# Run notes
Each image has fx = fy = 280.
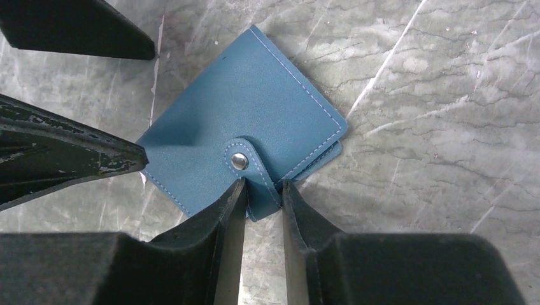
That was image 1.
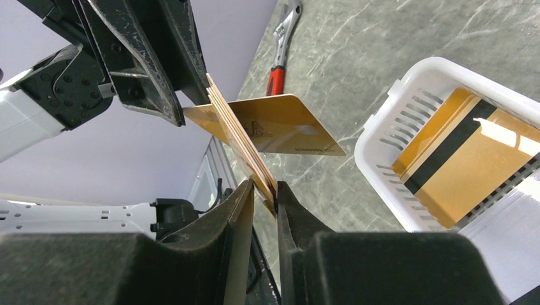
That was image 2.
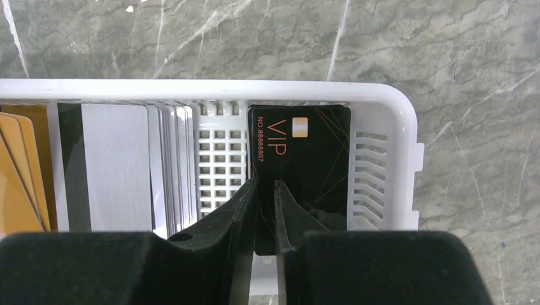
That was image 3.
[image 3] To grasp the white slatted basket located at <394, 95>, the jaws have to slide right.
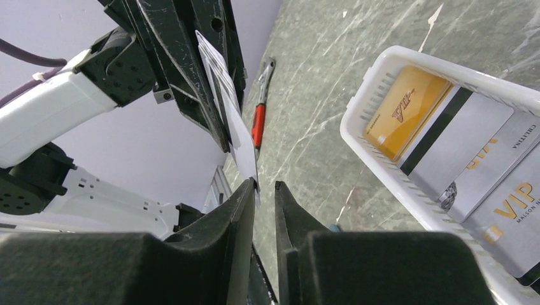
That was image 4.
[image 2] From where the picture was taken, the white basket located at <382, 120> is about 23.5 centimeters away.
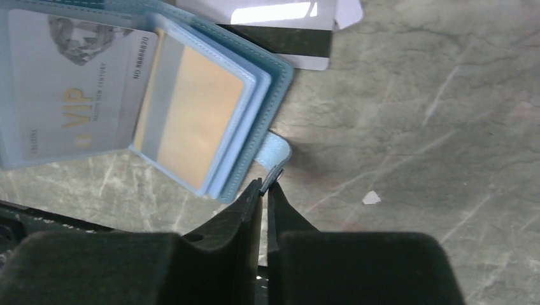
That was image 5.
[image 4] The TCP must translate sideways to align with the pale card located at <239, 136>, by 1.6 centimeters left.
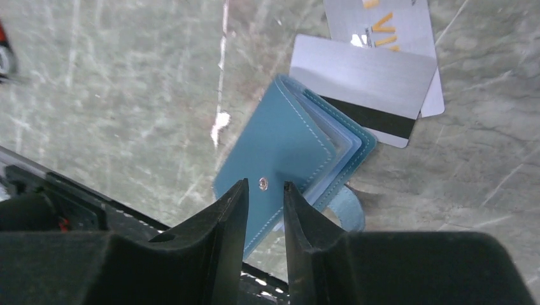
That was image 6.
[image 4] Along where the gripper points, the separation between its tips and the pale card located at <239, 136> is 3.6 centimeters.
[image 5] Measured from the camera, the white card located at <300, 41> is 14.0 centimeters away.
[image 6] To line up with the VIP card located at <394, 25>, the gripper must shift right.
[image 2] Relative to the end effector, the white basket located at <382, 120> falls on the right.
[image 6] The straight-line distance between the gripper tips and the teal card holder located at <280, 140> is 3.2 centimeters.
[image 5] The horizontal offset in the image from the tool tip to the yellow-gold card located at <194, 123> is 4.1 centimeters left.
